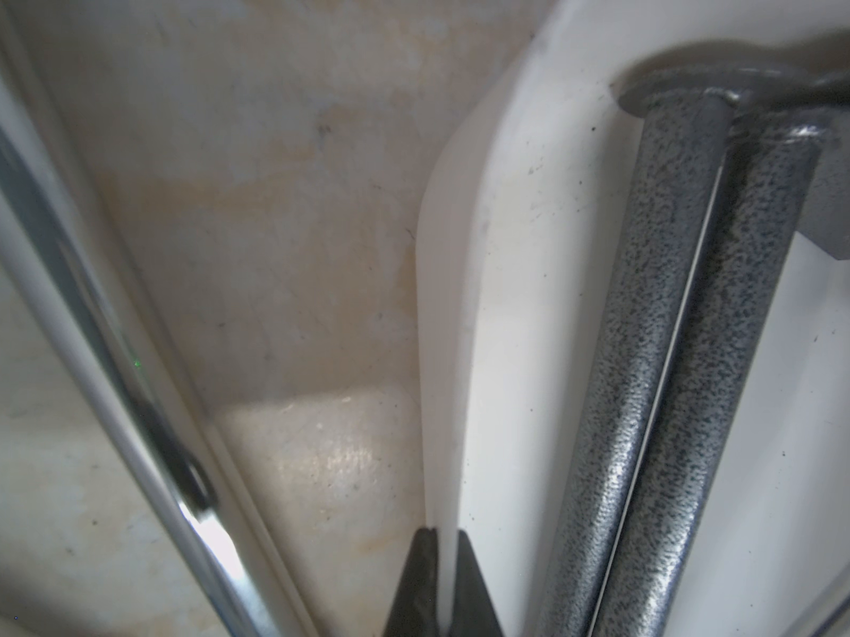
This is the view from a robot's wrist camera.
end effector tip to the speckled rough-coated shaft seen at x=689, y=120 distance	11.7 cm
